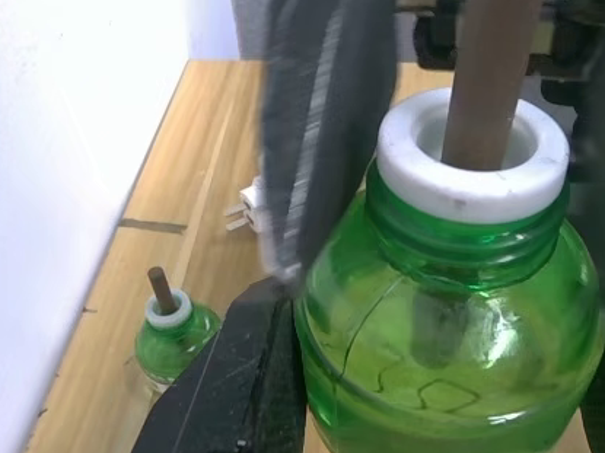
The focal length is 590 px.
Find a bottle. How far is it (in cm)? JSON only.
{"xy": [449, 322], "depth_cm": 6.5}
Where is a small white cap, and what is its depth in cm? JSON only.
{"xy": [452, 194], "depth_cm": 5.9}
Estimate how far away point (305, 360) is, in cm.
7.5
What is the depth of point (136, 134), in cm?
42.9
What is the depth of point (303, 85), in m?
0.070
